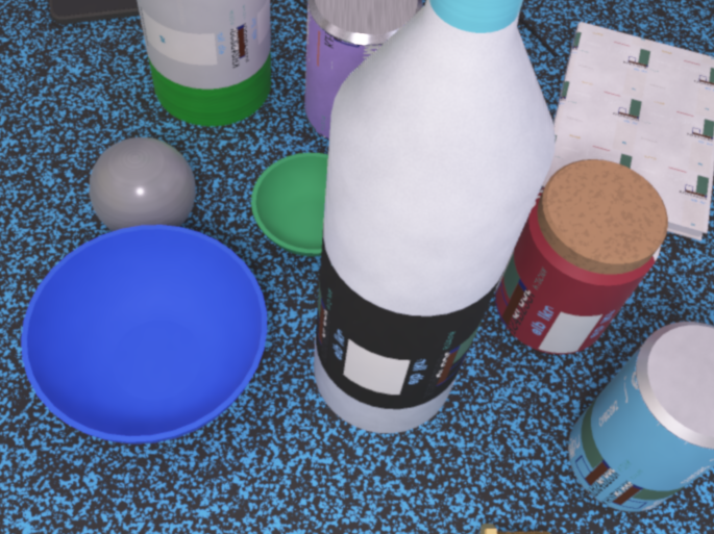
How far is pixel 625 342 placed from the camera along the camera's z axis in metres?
0.55

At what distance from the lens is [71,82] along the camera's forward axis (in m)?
0.63

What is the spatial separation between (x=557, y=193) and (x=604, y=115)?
0.20 meters

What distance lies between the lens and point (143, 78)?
63.3 cm

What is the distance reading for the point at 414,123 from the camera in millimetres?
291

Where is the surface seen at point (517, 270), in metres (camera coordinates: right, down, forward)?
(0.095, 0.002, 0.500)

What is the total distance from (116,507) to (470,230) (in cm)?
28.0

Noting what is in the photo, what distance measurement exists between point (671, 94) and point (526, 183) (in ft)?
1.30

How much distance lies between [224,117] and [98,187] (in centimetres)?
12.7

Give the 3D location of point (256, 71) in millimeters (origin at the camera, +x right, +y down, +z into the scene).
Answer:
(-70, -138, 592)

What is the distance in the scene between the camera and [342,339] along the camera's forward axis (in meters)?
0.42

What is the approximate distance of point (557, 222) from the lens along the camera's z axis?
1.483ft

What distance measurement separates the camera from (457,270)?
340 millimetres

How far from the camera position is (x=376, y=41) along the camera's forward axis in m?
0.52

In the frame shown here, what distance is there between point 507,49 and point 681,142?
0.40 meters

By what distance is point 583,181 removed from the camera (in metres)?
0.47

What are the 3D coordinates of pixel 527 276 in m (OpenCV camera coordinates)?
(0.099, 0.005, 0.489)

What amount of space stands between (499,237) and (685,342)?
142mm
